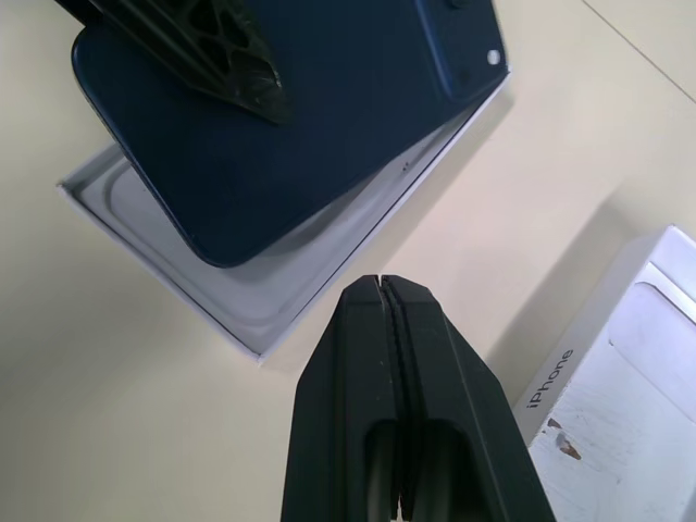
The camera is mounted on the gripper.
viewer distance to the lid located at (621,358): 6.7 inches.
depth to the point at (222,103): 4.7 inches.
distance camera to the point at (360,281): 3.5 inches.
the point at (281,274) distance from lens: 6.0 inches.
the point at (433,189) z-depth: 6.9 inches.
